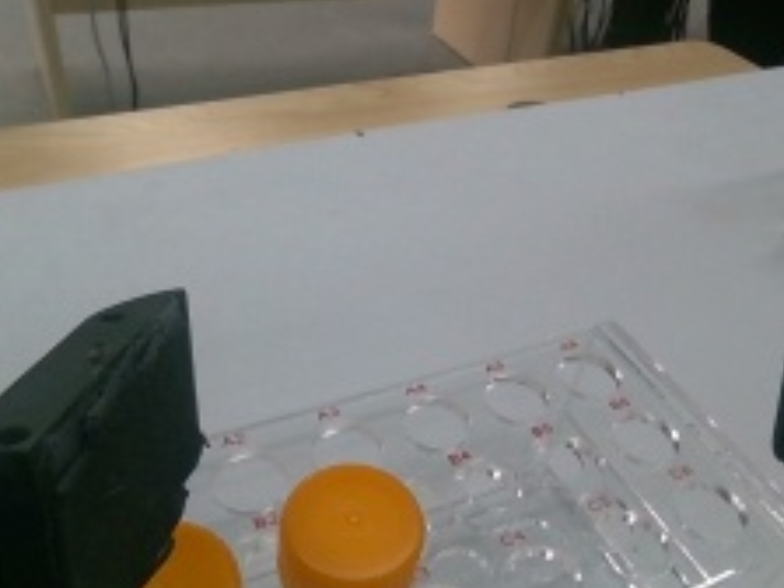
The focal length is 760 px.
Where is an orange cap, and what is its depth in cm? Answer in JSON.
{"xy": [351, 516], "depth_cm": 10.7}
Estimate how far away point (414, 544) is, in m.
0.105
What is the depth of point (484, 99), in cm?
54.0
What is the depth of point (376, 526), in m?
0.106
